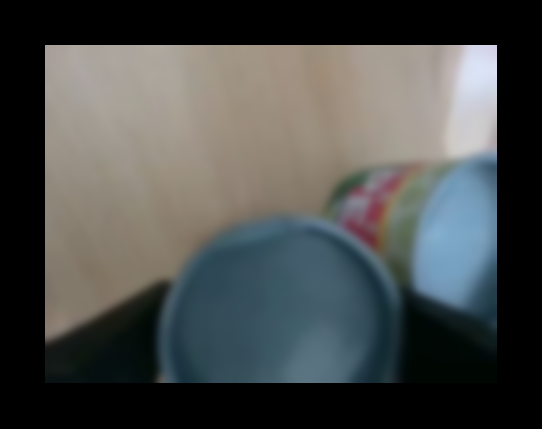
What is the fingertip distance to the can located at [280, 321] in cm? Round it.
2
